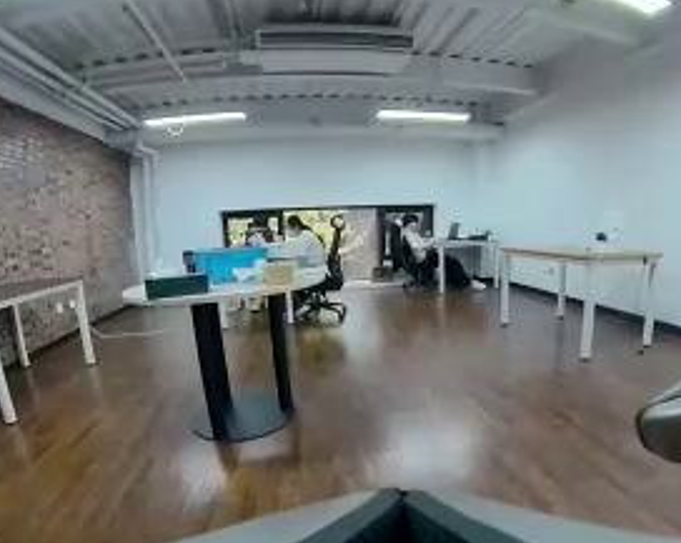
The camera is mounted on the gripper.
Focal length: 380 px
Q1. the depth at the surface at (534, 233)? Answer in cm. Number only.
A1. 464.0

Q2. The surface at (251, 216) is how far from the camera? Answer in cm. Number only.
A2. 605.3

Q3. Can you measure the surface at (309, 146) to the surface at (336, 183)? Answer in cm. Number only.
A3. 73.7

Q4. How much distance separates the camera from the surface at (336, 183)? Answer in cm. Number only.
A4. 607.0

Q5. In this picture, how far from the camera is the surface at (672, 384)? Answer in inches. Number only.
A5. 68.8

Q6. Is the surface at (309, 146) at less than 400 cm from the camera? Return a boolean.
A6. False

